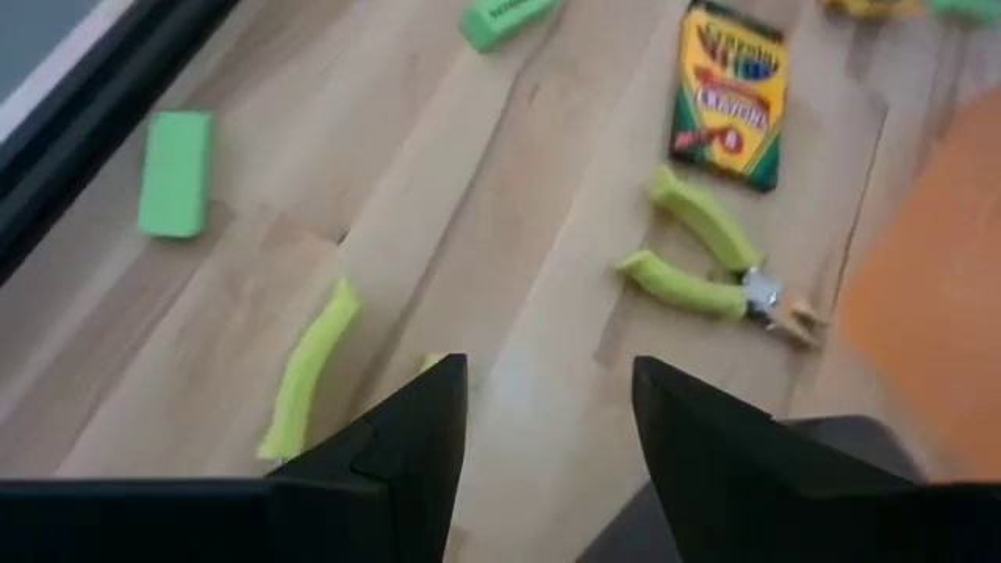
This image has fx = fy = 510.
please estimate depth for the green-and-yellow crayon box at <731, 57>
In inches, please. 11.8 in
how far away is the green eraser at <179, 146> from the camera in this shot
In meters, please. 0.205 m
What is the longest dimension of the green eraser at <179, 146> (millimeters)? 53 mm
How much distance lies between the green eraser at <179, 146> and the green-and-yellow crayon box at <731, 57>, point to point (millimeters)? 295 mm
